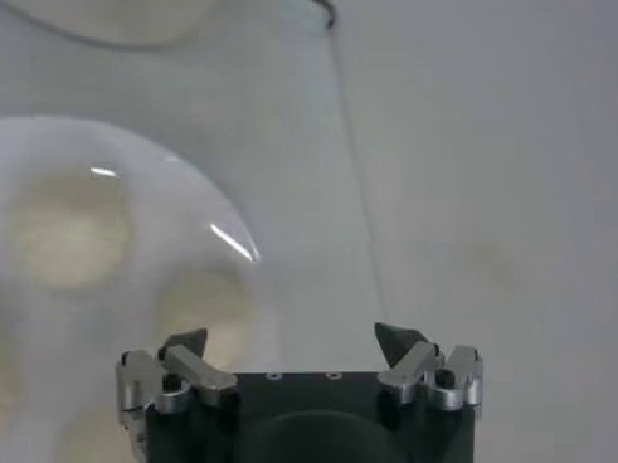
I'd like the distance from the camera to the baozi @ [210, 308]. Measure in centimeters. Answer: roughly 35.2 cm
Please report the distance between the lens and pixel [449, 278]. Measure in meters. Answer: roughly 0.478 m
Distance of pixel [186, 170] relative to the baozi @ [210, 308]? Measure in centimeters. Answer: roughly 12.0 cm
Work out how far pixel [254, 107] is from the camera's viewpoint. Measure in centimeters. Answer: roughly 45.4 cm
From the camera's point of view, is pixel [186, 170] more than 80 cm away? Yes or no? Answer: no
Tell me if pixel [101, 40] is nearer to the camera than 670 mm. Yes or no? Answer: yes
